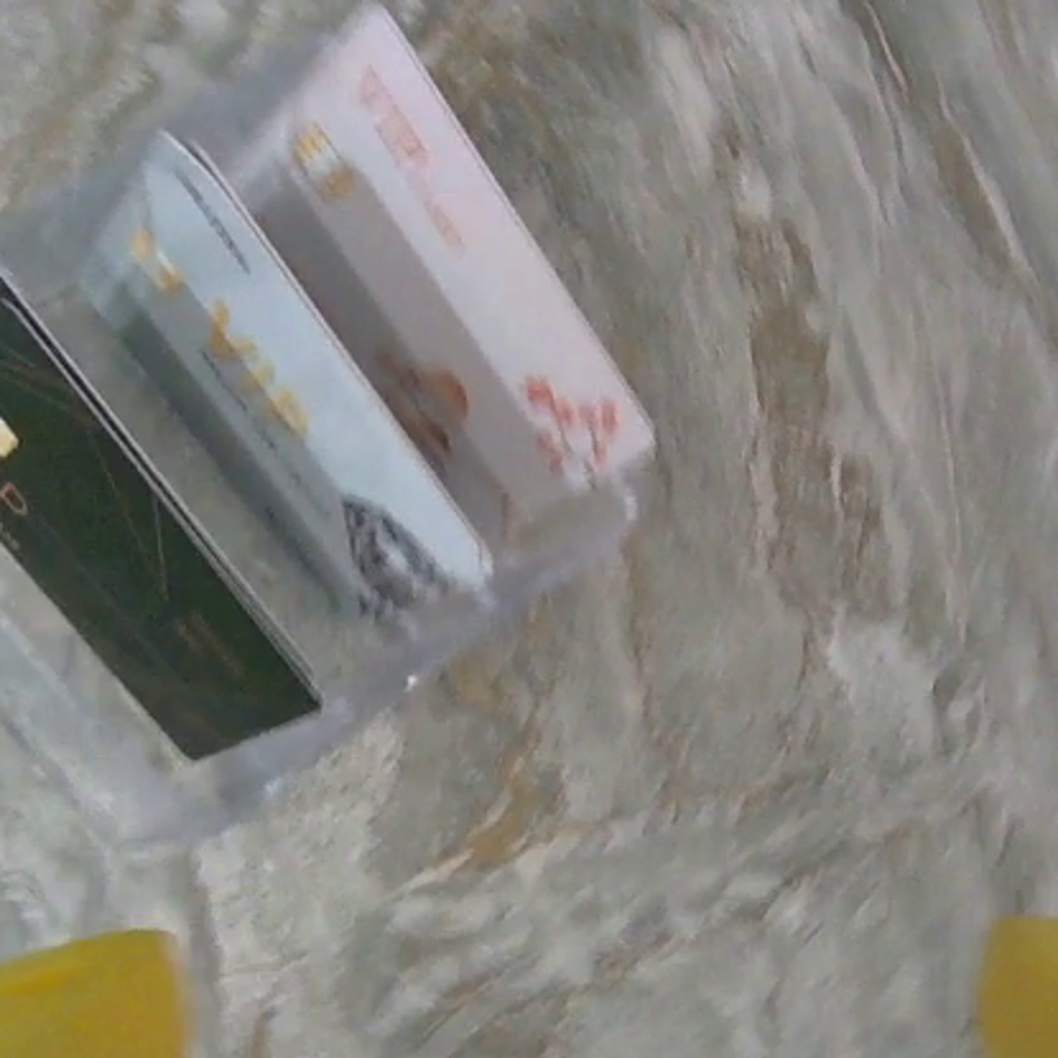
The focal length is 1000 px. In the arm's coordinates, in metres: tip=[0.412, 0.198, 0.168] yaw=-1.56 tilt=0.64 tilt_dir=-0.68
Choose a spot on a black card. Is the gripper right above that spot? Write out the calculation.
Black card: pixel (14, 429)
Spot straight below the gripper: (296, 777)
Error right in the image ≈ -0.055 m
Error up in the image ≈ 0.070 m
Image right, in the arm's axes = (cos(yaw), sin(yaw)) = (cos(-1.56), sin(-1.56)) = (0.011, -1.000)
Image up, in the arm's axes = (-sin(yaw), cos(yaw)) = (1.000, 0.011)
Move = error right × image right + error up × image up = -0.055 × (0.011, -1.000) + 0.070 × (1.000, 0.011) = (0.069, 0.056) m
Goal = tip + move = (0.412, 0.198) + (0.069, 0.056) = (0.481, 0.254) m
Length of the move = √(0.069² + 0.056²) = 0.089 m
Lined up (within 0.02 m)? 0.089 ≥ 0.02, so no
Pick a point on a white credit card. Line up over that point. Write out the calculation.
White credit card: pixel (478, 337)
Spot straight below the gripper: (296, 777)
Error right in the image ≈ 0.022 m
Error up in the image ≈ 0.087 m
Image right, in the arm's axes = (cos(yaw), sin(yaw)) = (cos(-1.56), sin(-1.56)) = (0.011, -1.000)
Image up, in the arm's axes = (-sin(yaw), cos(yaw)) = (1.000, 0.011)
Move = error right × image right + error up × image up = 0.022 × (0.011, -1.000) + 0.087 × (1.000, 0.011) = (0.087, -0.021) m
Goal = tip + move = (0.412, 0.198) + (0.087, -0.021) = (0.499, 0.177) m
Length of the move = √(0.087² + (-0.021)²) = 0.089 m
Already lined up (within 0.02 m)? 0.089 ≥ 0.02, so no
